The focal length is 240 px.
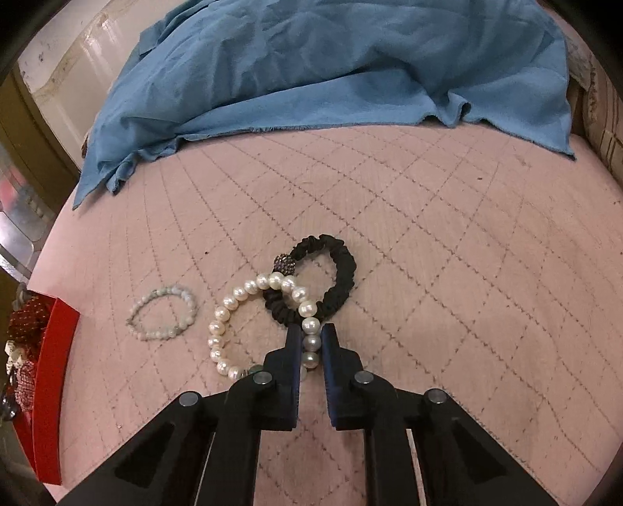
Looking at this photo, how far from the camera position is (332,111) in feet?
0.81

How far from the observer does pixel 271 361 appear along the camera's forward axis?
90 millimetres

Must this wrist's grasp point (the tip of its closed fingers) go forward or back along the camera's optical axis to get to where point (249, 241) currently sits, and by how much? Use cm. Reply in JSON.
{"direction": "forward", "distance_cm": 4.0}

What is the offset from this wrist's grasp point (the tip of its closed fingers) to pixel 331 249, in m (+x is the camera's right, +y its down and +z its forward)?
(0.013, -0.048, 0.015)

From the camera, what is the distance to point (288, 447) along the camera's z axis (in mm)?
96

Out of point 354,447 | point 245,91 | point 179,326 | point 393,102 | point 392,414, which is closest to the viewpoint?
point 392,414

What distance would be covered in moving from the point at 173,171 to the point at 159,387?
0.908 ft

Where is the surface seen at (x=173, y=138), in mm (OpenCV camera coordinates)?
(-240, -235, 334)

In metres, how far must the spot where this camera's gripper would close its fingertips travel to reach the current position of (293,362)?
0.04

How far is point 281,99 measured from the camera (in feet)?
0.84

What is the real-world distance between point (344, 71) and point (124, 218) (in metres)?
0.35

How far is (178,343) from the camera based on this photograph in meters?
0.14

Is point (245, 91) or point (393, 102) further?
point (245, 91)

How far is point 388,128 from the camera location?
21.8 centimetres

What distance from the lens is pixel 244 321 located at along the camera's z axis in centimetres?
13.8

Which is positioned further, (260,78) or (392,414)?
(260,78)

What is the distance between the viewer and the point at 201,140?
12.16 inches

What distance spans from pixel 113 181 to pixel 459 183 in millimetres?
490

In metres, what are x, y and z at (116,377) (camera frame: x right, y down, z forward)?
(-0.153, 0.087, 0.131)

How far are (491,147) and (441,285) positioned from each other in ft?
0.64

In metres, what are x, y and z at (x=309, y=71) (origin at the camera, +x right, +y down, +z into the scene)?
(0.003, -0.258, 0.233)

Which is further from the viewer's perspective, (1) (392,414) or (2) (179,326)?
(2) (179,326)

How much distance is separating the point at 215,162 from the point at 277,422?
0.27 metres

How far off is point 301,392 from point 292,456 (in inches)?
1.40

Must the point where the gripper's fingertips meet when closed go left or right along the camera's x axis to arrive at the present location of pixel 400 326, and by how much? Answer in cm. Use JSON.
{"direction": "right", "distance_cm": 4.8}

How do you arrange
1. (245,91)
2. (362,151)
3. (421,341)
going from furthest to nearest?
(245,91) > (362,151) > (421,341)

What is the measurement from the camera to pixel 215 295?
152mm
